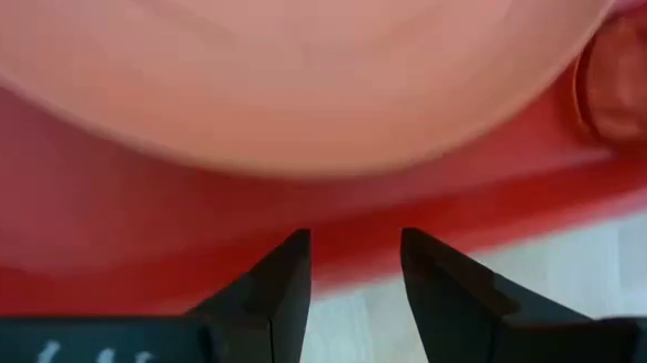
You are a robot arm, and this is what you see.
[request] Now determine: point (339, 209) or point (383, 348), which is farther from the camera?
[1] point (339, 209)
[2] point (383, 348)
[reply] 2
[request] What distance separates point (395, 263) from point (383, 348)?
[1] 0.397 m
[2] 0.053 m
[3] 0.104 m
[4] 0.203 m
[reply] 2
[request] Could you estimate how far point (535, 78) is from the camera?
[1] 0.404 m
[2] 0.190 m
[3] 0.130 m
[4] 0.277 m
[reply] 3
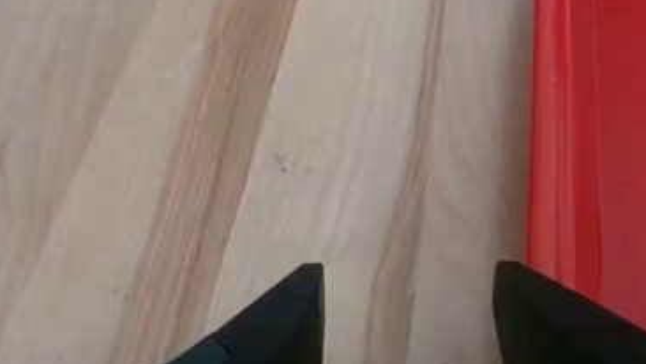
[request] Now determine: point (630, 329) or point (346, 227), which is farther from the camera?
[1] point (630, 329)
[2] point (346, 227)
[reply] 2
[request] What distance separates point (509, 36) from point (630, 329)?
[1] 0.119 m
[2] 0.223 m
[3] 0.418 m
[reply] 1
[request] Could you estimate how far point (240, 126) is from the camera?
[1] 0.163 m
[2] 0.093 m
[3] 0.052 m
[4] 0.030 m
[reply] 1
